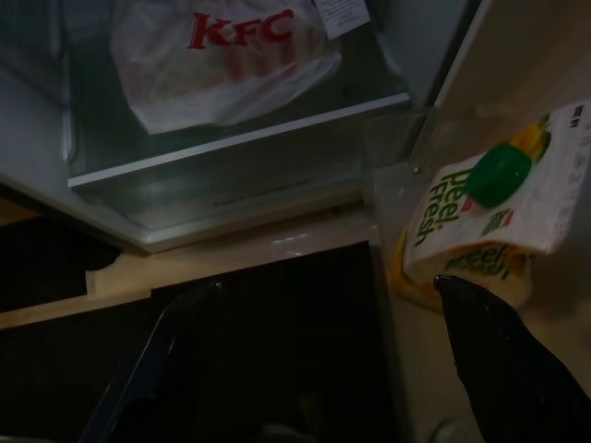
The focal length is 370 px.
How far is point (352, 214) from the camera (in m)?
0.65
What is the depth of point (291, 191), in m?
0.58
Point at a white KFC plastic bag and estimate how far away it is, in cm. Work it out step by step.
Location: (199, 62)
Edge pixels: (116, 66), (337, 66)
Size in the image = 337 - 116 = 221 px
Actual size ≈ 22.8 cm
Depth = focal length · actual size / size in the image = 370 · 22.8 / 221 = 38.2 cm
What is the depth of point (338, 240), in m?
0.64
